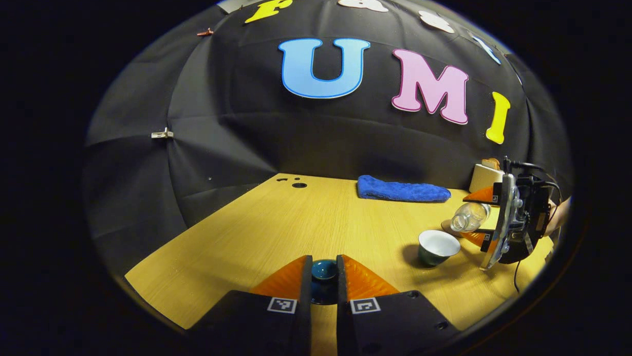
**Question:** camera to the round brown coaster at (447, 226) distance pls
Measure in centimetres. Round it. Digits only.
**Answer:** 30

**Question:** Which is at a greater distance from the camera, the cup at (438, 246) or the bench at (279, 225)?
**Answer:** bench

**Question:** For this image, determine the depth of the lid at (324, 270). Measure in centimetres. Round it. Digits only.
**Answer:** 12

